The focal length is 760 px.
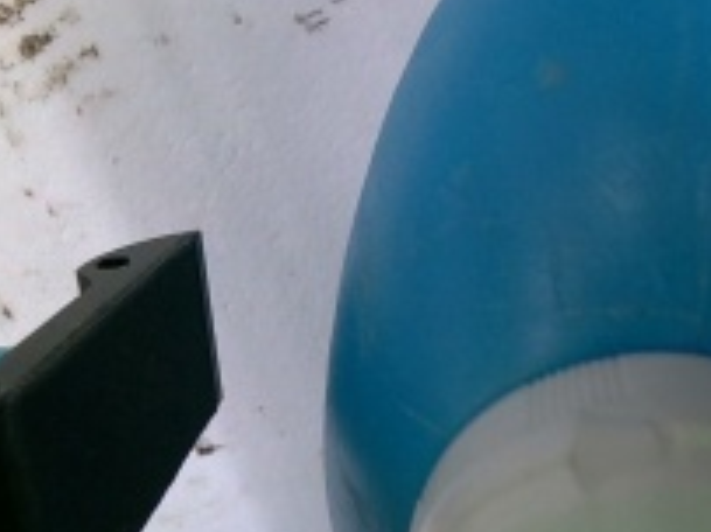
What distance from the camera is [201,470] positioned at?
272mm

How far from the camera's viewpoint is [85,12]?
230mm

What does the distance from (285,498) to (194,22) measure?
0.158 metres

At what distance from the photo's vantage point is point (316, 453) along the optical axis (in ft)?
0.862

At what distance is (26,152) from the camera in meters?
0.247

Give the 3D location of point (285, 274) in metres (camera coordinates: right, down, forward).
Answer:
(-0.021, 0.003, 0.245)

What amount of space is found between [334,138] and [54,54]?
84 mm

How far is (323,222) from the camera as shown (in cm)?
23.7

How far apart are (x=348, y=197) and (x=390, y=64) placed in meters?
0.042

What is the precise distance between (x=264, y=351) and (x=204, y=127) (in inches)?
2.87

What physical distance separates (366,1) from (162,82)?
64 millimetres

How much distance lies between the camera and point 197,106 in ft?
0.764

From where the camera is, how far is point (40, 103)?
0.241 metres

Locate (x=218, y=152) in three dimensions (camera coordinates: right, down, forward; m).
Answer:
(-0.039, -0.034, 0.236)

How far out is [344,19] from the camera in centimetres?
21.6

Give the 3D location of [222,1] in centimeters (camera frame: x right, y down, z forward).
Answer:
(-3.6, -7.5, 22.1)

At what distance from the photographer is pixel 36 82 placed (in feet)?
0.785

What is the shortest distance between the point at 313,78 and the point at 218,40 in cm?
2.9
